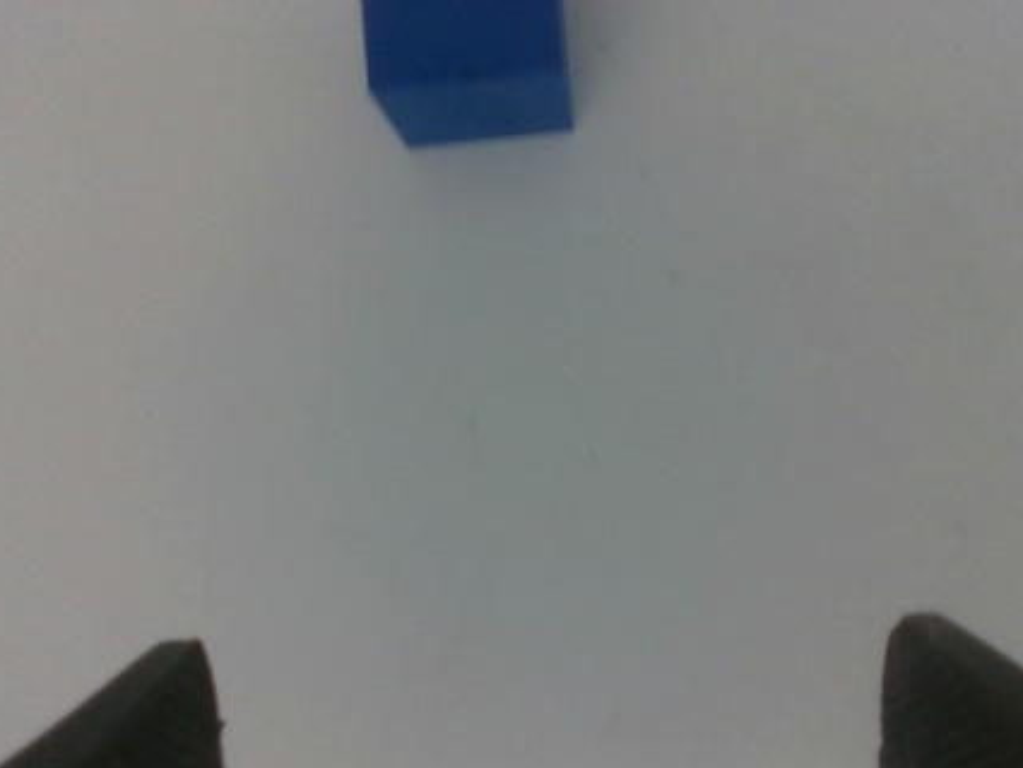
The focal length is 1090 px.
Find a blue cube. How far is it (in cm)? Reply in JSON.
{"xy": [468, 68], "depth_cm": 27.7}
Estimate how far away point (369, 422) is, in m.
0.332
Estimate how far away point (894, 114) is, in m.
0.317
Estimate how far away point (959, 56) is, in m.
0.316
